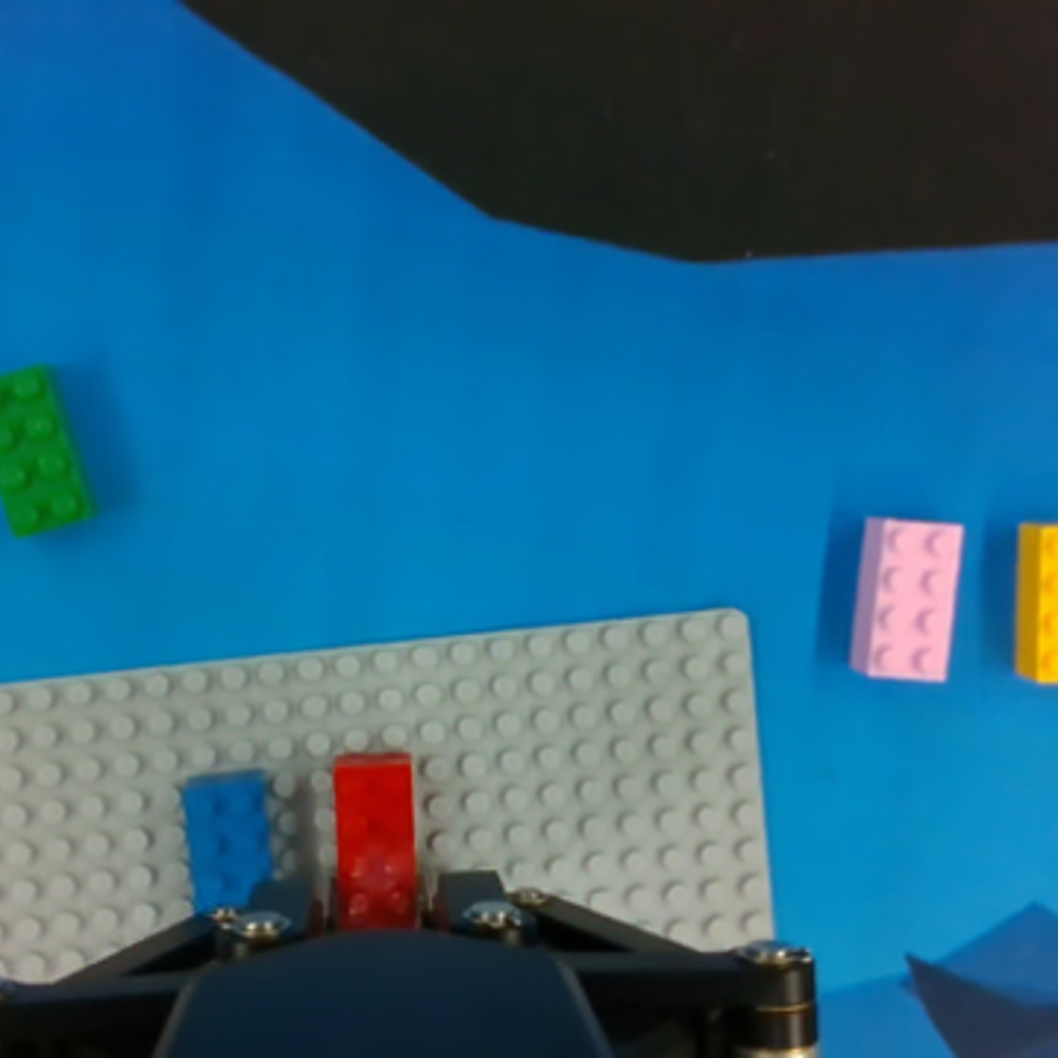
For the pink brick @ x=912, y=548, the width is 1.9 cm.
A straight line from the pink brick @ x=912, y=548 to the small green studded brick @ x=16, y=401 would be 18.2 cm long.
At its longest, the pink brick @ x=912, y=548 measures roughly 3.2 cm.
